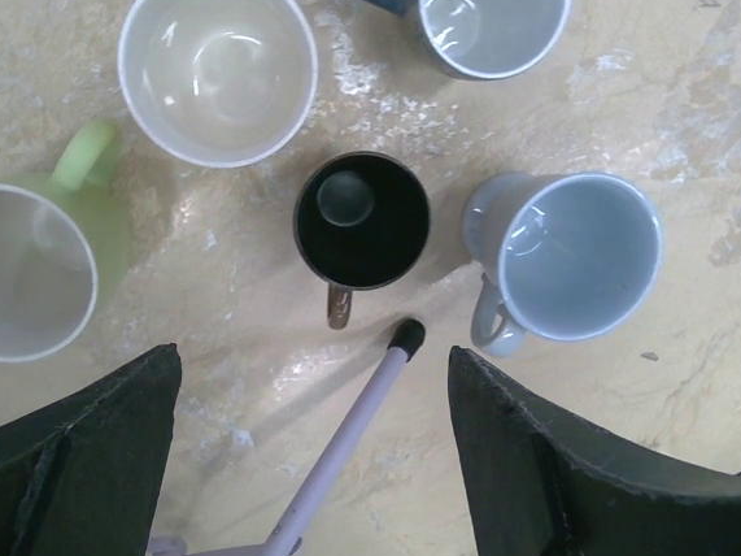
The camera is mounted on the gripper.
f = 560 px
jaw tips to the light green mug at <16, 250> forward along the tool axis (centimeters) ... 14.6
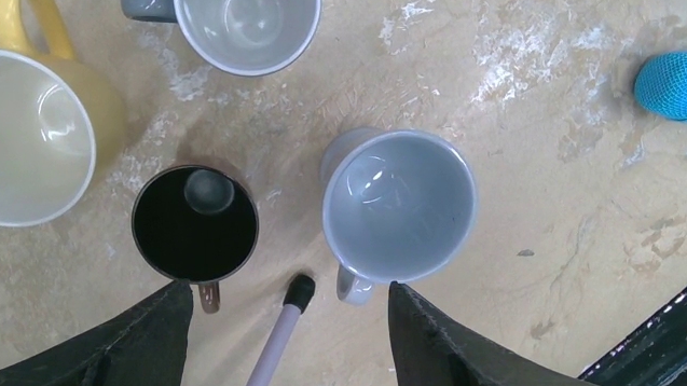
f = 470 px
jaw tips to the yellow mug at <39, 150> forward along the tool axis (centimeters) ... 15.4
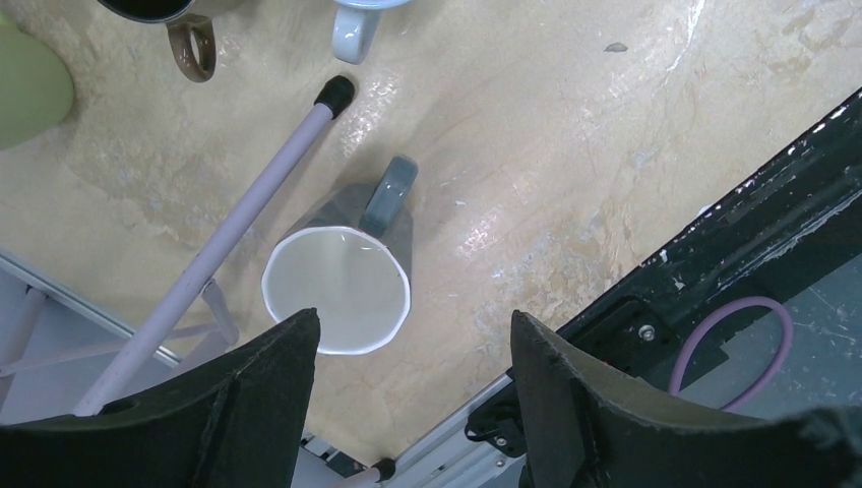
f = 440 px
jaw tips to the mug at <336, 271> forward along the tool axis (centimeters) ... 7.3
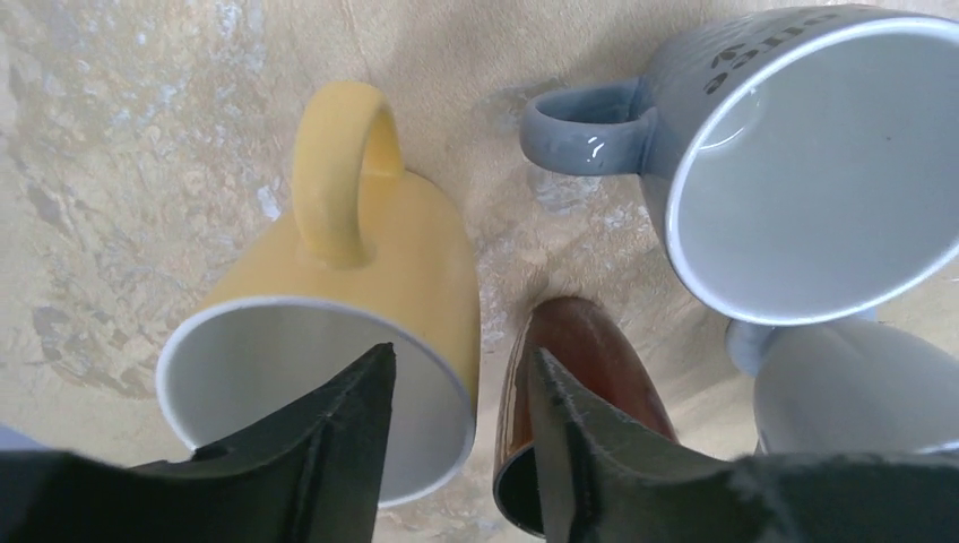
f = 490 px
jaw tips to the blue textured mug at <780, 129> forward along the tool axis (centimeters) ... 6.1
